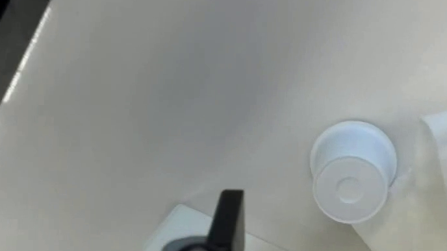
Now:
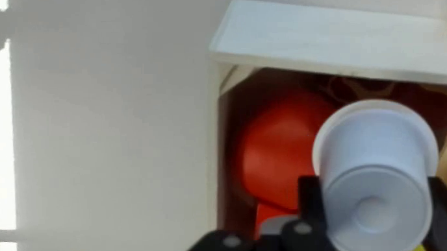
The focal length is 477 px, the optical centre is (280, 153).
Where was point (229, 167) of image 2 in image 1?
out of view
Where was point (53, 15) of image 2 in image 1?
[53, 166]
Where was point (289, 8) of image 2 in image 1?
hidden
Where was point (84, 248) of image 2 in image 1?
out of view
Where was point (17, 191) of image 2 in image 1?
out of view
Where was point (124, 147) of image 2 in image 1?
out of view
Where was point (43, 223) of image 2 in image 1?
out of view
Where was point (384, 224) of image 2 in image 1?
out of view
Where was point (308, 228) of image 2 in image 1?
on the gripper
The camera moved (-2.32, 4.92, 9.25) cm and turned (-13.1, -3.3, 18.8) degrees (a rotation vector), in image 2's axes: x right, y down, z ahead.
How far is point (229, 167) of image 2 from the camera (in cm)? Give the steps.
Match in image 1: out of view, so can't triangulate
Depth by eye ≈ 22.4 cm
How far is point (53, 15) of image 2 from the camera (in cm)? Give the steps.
Match in image 1: (53, 166)
Lens distortion: small
Corrected for the turn = (53, 166) rotated by (13.1, 3.3, -18.8) degrees = (83, 126)
Parallax in y = 126 - 15 = 111 px
Pixels from centre = 126 - 153 = -27 px
Depth = (focal length × move down - pixels from centre × move ahead) / parallax = (477 × 4.92 - (-27) × 9.25) / 111 = (2346.84 - (-249.75)) / 111 = 2596.59 / 111 = 23.4 cm
